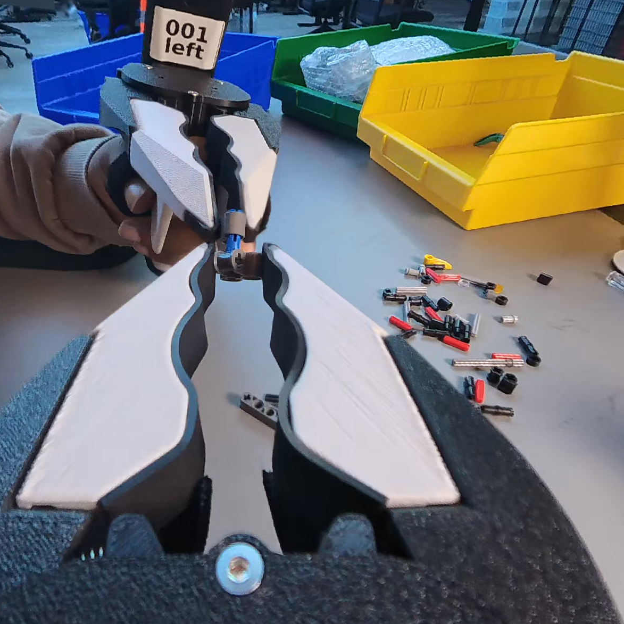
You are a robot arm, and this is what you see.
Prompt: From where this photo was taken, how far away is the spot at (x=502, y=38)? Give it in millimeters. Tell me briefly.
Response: Along the camera's viewing axis, the spot at (x=502, y=38) is 656 millimeters out.

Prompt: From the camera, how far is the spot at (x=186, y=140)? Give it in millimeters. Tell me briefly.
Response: The spot at (x=186, y=140) appears at a camera distance of 172 millimeters.

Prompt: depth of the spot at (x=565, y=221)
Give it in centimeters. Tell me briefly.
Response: The distance between the lens and the spot at (x=565, y=221) is 45.5 centimeters.

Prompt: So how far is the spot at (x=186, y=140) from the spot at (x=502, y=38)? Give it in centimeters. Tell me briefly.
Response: The spot at (x=186, y=140) and the spot at (x=502, y=38) sit about 66.7 centimeters from each other.

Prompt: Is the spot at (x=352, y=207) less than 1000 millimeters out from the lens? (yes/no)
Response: Yes

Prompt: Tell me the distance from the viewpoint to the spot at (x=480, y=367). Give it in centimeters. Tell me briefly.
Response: The depth of the spot at (x=480, y=367) is 29.4 centimeters.

